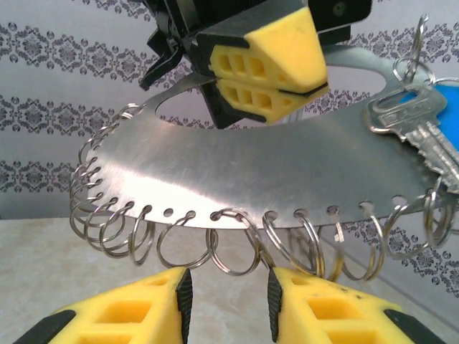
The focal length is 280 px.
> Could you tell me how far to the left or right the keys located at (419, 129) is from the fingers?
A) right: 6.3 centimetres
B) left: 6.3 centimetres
A) right: 6.3 centimetres
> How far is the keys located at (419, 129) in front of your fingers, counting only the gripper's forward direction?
2.2 centimetres.
